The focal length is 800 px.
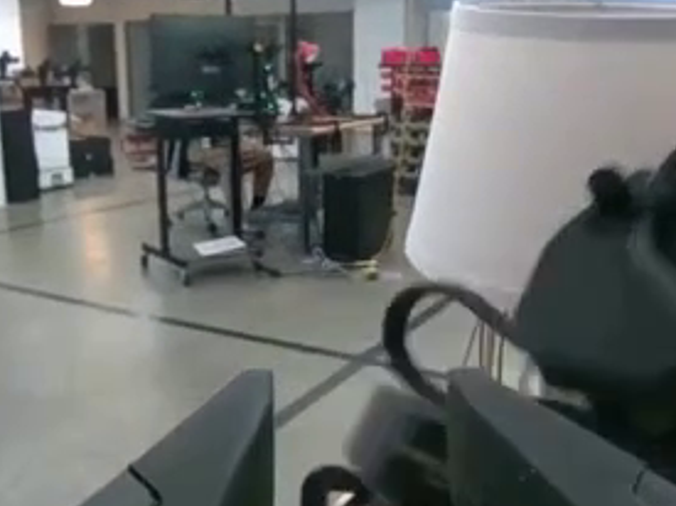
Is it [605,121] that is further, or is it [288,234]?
[288,234]

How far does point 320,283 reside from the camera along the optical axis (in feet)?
14.919

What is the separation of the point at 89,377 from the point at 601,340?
10.593 ft

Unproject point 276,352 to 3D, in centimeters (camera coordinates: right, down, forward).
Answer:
(-28.2, 44.9, 357.6)

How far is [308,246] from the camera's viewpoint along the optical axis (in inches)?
201.09

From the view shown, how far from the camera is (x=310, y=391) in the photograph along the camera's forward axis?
10.492 feet

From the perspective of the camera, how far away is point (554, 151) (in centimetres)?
55.8

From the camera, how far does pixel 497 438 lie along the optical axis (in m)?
0.085

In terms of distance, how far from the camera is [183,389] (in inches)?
124.70

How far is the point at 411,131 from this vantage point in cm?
551.7

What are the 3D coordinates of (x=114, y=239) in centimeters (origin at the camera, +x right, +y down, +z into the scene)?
(-154.4, -9.2, 540.2)

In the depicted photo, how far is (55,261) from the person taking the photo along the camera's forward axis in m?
4.928

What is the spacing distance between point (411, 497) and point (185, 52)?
463.9 cm

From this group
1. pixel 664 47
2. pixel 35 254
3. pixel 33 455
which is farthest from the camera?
pixel 35 254

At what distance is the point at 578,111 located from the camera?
54.8 cm

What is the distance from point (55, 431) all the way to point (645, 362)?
2.836 meters

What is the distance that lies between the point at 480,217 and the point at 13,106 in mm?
6106

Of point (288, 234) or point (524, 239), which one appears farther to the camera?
point (288, 234)

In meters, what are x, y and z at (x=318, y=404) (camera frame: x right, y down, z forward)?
(-0.081, 0.591, 3.108)

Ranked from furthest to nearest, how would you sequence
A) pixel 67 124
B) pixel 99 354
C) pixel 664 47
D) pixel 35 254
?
pixel 67 124
pixel 35 254
pixel 99 354
pixel 664 47

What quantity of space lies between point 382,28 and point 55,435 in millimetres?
4007

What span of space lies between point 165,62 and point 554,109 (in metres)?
4.399

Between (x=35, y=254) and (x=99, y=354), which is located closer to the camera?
(x=99, y=354)
